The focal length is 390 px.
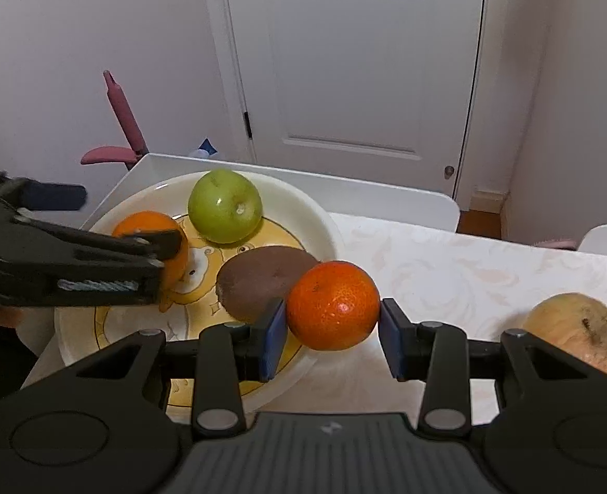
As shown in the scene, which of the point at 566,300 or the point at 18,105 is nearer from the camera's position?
the point at 566,300

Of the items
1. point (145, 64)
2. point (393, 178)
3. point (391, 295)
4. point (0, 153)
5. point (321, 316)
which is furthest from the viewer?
point (393, 178)

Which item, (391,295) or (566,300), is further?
(391,295)

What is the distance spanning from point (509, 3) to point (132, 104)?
1.010 m

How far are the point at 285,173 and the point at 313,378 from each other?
151 millimetres

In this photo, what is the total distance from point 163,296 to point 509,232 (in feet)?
3.774

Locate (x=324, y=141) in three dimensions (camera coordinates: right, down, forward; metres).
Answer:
(0.070, -0.364, 1.304)

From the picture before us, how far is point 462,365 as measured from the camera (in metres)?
0.076

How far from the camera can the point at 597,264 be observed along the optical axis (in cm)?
24.0

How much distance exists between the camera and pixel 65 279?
0.432 ft

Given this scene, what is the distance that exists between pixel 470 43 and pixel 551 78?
9.69 inches

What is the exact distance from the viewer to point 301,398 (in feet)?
0.700

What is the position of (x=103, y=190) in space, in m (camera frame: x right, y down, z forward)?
(-0.482, -0.128, 0.837)

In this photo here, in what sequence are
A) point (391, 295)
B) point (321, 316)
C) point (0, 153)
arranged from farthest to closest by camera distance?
1. point (0, 153)
2. point (391, 295)
3. point (321, 316)

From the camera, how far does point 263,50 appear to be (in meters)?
1.102

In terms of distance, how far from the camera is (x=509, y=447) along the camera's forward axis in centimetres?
4.8

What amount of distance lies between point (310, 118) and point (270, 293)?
1.129m

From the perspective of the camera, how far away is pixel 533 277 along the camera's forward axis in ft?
0.802

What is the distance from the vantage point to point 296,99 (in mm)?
1208

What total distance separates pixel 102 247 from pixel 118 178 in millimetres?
825

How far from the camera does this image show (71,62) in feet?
2.104

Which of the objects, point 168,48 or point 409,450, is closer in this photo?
point 409,450

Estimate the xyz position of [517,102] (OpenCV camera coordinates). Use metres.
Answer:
(0.627, -0.420, 0.958)
